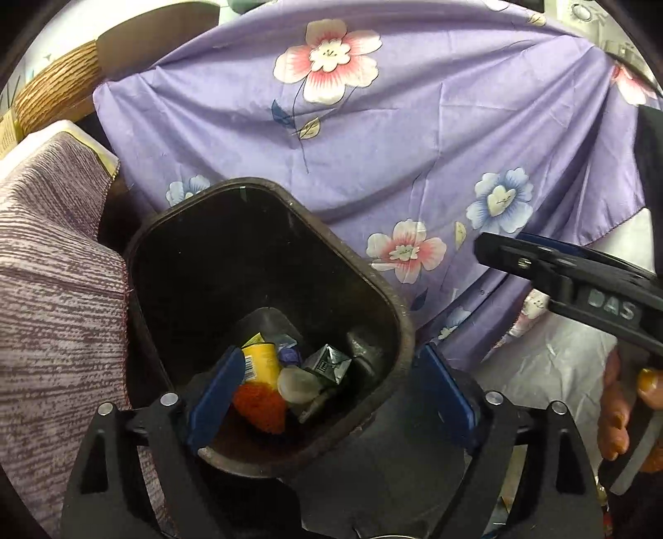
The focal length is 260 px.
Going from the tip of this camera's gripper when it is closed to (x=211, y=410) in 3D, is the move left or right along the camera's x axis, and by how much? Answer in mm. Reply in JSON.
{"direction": "left", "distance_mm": 44}

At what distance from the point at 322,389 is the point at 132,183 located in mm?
510

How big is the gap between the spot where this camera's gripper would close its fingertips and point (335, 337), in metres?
0.228

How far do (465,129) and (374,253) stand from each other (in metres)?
0.294

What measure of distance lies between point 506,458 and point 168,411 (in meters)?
0.105

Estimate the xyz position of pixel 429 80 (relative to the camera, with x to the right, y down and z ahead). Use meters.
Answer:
(0.137, -0.279, 0.259)

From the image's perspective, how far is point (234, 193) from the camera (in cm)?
29.3

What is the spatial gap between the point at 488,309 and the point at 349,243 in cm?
30.2

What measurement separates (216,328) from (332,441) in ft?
1.242

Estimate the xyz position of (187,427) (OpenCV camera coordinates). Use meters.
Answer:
(-0.048, 0.049, 0.063)

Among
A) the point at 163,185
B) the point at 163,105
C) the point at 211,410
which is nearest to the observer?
the point at 211,410

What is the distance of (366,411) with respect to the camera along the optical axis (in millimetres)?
158

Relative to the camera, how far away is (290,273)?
14.29 inches

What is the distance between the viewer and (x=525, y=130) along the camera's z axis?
239mm

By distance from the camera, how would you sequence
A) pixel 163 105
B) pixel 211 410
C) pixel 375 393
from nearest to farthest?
pixel 211 410 < pixel 375 393 < pixel 163 105

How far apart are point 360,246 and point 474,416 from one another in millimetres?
452

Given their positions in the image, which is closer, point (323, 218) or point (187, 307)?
point (187, 307)

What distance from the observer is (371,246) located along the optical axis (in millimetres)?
494

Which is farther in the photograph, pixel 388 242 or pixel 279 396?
pixel 388 242

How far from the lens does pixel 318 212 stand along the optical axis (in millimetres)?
439

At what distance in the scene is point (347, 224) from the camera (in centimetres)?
47.6

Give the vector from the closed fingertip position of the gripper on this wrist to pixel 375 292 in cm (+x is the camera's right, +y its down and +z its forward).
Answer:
(3.8, -2.2, 9.4)

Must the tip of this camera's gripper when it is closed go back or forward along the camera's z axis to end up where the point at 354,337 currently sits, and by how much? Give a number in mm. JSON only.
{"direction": "forward", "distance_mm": 171}

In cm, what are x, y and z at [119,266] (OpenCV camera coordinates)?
(-10.9, -0.6, 9.7)

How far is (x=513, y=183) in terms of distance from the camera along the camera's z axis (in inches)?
11.86

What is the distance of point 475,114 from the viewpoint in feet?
0.854

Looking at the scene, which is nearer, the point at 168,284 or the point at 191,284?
the point at 168,284
